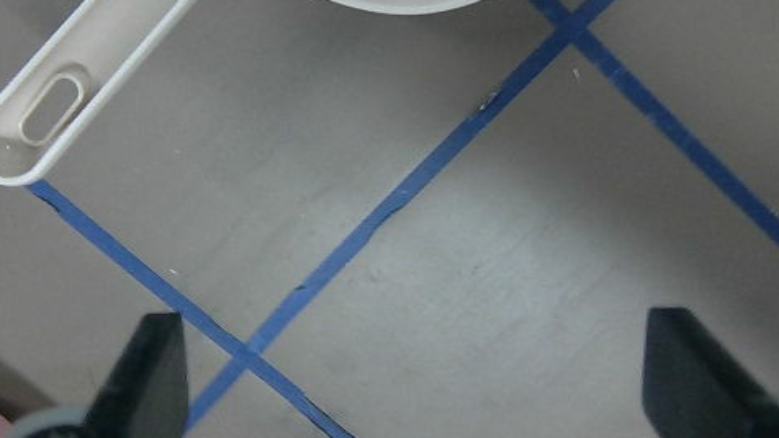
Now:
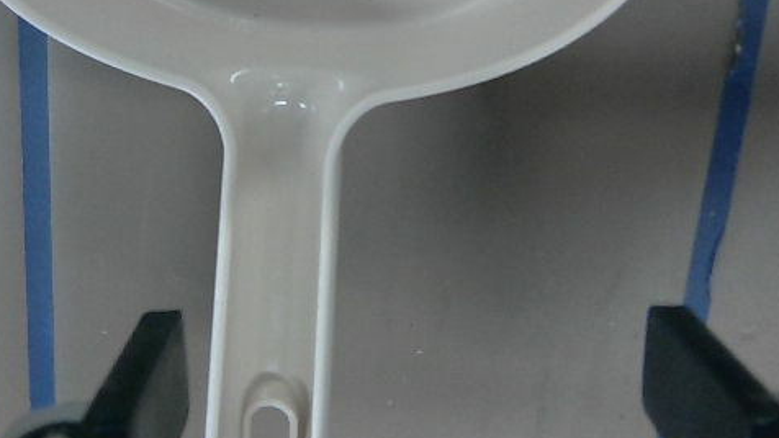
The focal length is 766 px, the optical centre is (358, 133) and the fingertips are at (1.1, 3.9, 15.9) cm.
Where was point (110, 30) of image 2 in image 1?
out of view
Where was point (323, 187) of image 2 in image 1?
out of view
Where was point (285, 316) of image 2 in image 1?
[120, 39]
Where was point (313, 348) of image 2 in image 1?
[117, 68]
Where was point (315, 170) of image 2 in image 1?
out of view
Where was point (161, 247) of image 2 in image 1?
out of view
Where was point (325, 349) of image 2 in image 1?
[129, 74]
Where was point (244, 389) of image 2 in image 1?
[62, 63]
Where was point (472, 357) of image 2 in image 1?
[207, 177]
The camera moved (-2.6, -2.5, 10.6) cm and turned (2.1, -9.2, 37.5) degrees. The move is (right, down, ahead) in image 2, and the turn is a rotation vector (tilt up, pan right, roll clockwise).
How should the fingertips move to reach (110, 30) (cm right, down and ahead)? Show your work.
Match in image 1: out of view, so can't triangulate
Depth ≈ 21.9 cm
Right of the camera = (x - centre x) · depth / focal length = (110 - 358) · 21.9 / 766 = -7.1 cm
Down from the camera = (y - centre y) · depth / focal length = (30 - 133) · 21.9 / 766 = -2.9 cm
From the fingertips = (right, down, depth) - fingertips = (-7.1, -2.9, 21.9) - (1.1, 3.9, 15.9) = (-8.2, -6.8, 6.0) cm
Is that point where the fingertips would close? no
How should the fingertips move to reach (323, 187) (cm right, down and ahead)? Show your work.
Match in image 1: out of view, so can't triangulate
Depth ≈ 20.5 cm
Right of the camera = (x - centre x) · depth / focal length = (323 - 358) · 20.5 / 766 = -0.9 cm
Down from the camera = (y - centre y) · depth / focal length = (187 - 133) · 20.5 / 766 = 1.4 cm
From the fingertips = (right, down, depth) - fingertips = (-0.9, 1.4, 20.5) - (1.1, 3.9, 15.9) = (-2.0, -2.5, 4.6) cm
Is that point where the fingertips would close? no
